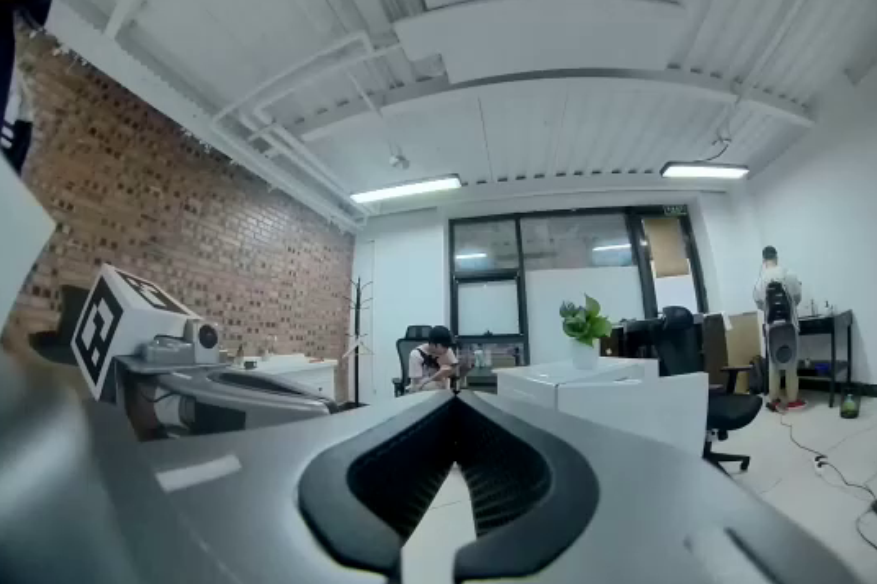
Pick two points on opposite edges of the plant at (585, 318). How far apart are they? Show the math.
Physical span ≈ 12.2 cm
Edge pixels: (564, 333), (600, 309)
Apparent span = √((600 − 564)² + (333 − 309)²) = 43 px
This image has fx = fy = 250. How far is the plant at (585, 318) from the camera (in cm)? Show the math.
Distance = focal length × physical span / apparent span = 250 × 12.2 / 43 = 70.9 cm
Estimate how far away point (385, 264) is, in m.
3.17
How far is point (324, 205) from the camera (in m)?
2.59
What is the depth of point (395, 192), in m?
2.33
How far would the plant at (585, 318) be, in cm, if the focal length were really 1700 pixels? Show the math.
Distance = focal length × physical span / apparent span = 1700 × 12.2 / 43 = 482.3 cm
